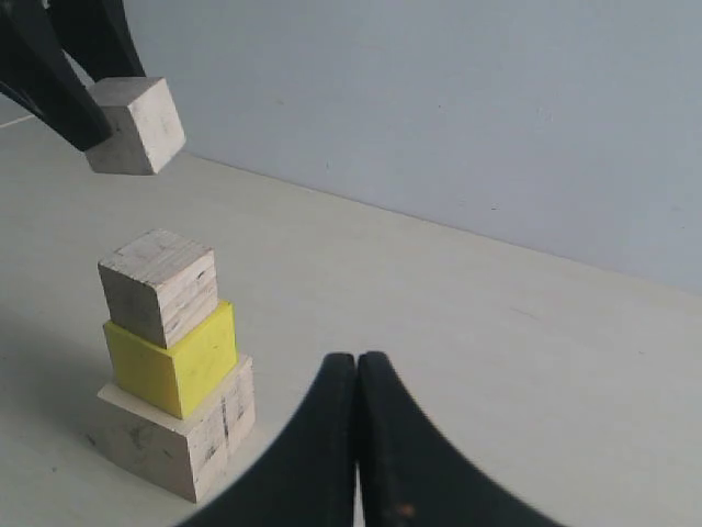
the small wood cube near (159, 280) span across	7.5 cm.
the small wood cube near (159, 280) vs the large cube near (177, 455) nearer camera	The small wood cube.
